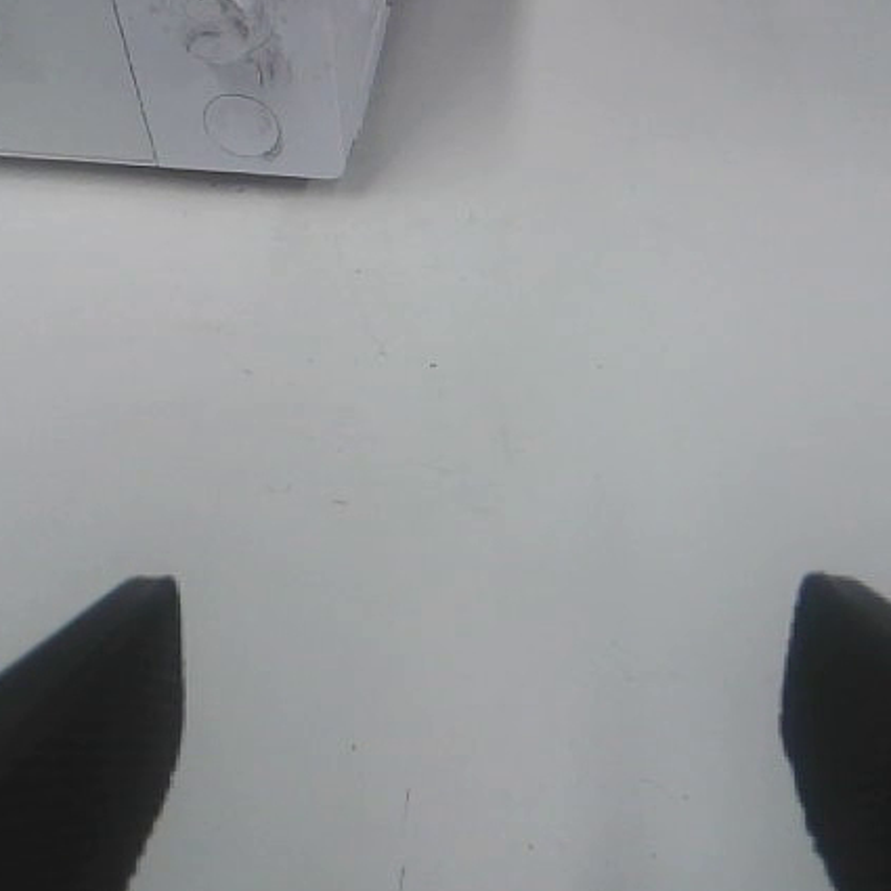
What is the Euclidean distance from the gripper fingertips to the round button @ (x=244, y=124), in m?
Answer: My estimate: 0.422 metres.
